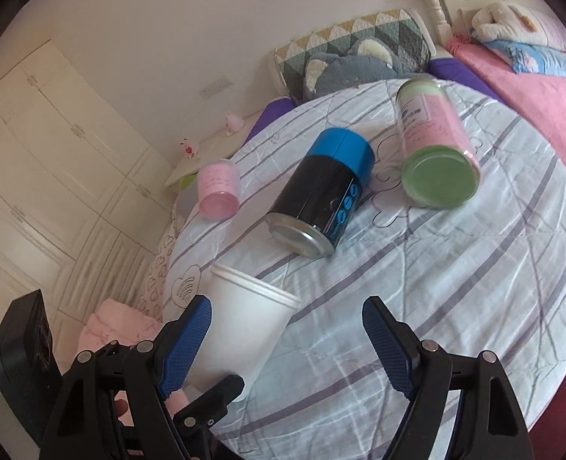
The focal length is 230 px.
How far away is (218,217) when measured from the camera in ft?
1.041

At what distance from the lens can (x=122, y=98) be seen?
52.50 inches

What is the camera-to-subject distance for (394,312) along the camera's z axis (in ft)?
0.460

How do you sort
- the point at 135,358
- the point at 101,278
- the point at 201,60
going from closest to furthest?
the point at 135,358, the point at 201,60, the point at 101,278

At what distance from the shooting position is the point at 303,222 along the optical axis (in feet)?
0.540

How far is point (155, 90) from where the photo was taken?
1273 mm

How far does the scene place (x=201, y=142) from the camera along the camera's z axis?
1633 millimetres

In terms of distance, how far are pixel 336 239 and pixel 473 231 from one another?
11.2cm

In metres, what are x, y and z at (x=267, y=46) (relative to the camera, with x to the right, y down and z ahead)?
(-0.083, -0.953, 0.940)

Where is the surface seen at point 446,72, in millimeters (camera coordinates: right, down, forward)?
(526, -520, 488)

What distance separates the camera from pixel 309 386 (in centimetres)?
13.8

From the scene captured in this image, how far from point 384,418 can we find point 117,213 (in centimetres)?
198.0

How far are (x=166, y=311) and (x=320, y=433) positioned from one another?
0.252 meters

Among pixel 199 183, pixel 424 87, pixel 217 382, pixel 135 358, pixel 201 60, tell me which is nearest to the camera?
pixel 135 358

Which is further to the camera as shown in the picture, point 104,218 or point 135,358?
point 104,218

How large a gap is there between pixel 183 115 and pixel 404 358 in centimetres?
180.9

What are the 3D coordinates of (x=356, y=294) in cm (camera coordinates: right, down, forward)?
(5.5, 4.8, 16.4)

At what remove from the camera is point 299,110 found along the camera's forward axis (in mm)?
416

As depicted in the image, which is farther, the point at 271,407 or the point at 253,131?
the point at 253,131

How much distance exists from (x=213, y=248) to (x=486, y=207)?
0.995ft

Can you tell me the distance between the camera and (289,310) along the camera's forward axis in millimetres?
156

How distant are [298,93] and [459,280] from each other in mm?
1038
